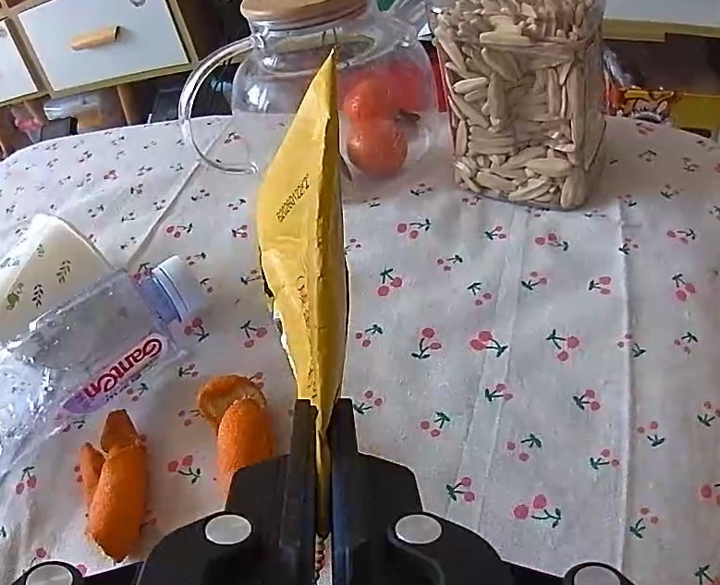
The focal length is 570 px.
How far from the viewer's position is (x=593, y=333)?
0.258 metres

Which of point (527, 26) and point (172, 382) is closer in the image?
point (527, 26)

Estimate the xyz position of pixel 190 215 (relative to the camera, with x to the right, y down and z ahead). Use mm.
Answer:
(-117, -53, 383)

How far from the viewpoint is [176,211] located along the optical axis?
0.389 m

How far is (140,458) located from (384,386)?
0.121 meters

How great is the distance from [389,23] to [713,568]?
342 mm

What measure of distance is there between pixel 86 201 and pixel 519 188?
0.327 metres

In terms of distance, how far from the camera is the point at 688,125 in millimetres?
748

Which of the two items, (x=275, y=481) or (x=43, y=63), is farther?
(x=43, y=63)

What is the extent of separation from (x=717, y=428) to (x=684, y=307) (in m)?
0.069

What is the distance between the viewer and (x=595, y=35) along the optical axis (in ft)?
0.868

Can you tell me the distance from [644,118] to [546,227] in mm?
602

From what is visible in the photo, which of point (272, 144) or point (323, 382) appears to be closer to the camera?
point (323, 382)

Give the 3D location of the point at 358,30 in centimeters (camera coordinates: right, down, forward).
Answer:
(0.0, -15.6, 31.4)

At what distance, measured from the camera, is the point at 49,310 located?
0.295m

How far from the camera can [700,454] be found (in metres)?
0.206

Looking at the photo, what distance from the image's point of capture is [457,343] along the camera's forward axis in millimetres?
272

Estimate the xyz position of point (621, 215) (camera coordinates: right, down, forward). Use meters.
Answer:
(0.152, -0.043, 0.305)

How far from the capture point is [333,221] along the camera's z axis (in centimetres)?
12.2

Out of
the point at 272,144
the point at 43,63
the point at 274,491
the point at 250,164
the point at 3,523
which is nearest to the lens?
the point at 274,491

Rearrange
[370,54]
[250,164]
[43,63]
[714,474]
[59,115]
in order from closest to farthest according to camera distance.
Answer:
[714,474] < [370,54] < [250,164] < [43,63] < [59,115]

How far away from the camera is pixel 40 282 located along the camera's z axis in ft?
0.965

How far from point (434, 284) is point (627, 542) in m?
0.164
